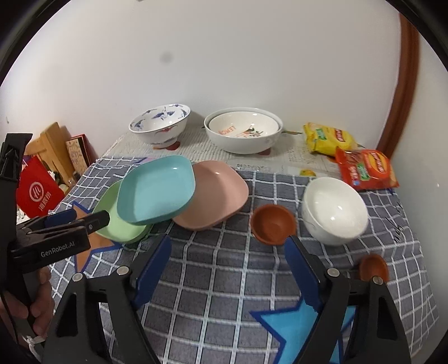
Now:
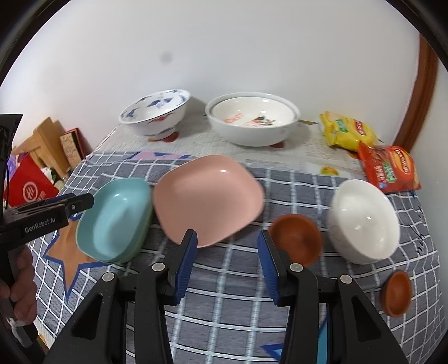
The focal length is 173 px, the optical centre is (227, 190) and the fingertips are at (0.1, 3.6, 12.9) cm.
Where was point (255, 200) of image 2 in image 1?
[242, 195]
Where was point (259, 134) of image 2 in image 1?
[248, 143]
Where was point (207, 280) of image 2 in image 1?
[204, 255]
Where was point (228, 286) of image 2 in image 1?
[221, 258]
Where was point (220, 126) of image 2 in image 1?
[215, 137]
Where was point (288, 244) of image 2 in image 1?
[269, 230]
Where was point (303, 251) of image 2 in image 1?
[280, 235]
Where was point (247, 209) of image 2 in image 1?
[235, 202]
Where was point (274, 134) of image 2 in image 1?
[260, 143]
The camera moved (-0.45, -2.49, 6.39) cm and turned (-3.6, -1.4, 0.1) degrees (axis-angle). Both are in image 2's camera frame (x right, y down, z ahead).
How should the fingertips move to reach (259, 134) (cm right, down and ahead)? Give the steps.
Match in image 1: (248, 143)
Lens distortion: small
Without the rotation = (248, 143) rotated by (3.6, 1.4, -0.1) degrees = (253, 131)
Parallax in x = 253 − 259 = -6 px, too small to triangulate
Estimated depth ≈ 28.1 cm
Right of the camera ≈ 5.5 cm
Down from the camera ≈ -9.5 cm
From the fingertips = (right, down, depth) − fingertips = (5.5, -9.5, 28.1) − (0.1, 3.6, 12.9) = (5.4, -13.1, 15.2) cm
Is that point where the fingertips would close? no
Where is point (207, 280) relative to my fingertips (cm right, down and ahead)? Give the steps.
Match in image 1: (204, 255)
Lens distortion: too large to triangulate
Estimated depth ≈ 17.5 cm
Right of the camera ≈ -2.3 cm
Down from the camera ≈ 10.2 cm
From the fingertips = (right, down, depth) − fingertips = (-2.3, 10.2, 17.5) − (0.1, 3.6, 12.9) = (-2.4, 6.6, 4.6) cm
Is that point where the fingertips would close? no
